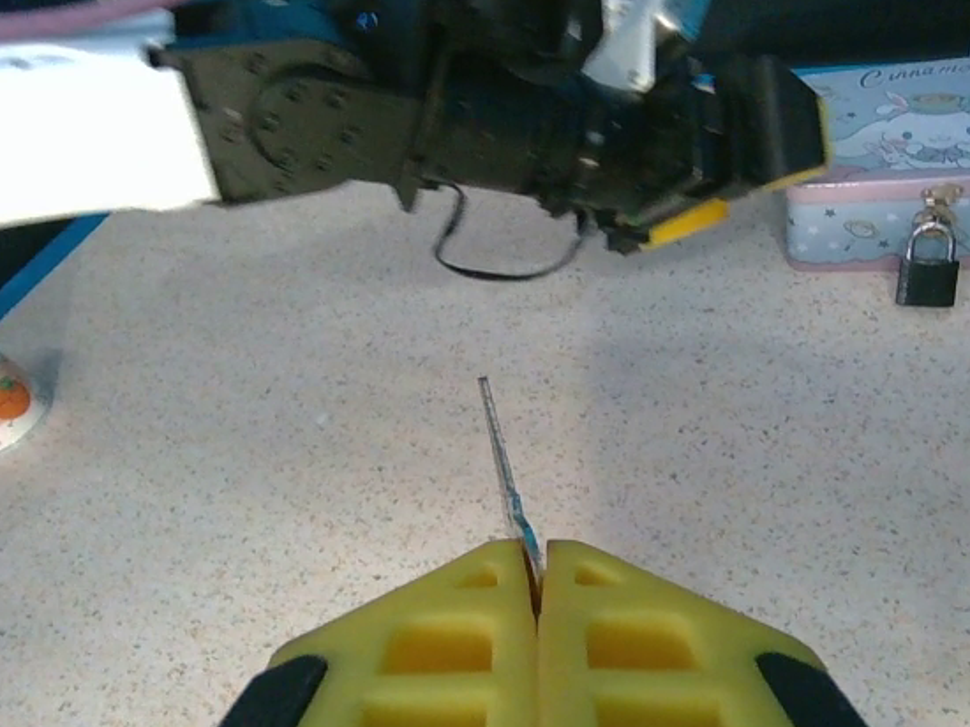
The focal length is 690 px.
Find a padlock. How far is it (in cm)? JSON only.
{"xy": [926, 281], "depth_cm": 41.6}
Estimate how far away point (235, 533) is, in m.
0.45
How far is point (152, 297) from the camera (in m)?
0.66
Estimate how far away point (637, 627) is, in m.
0.07
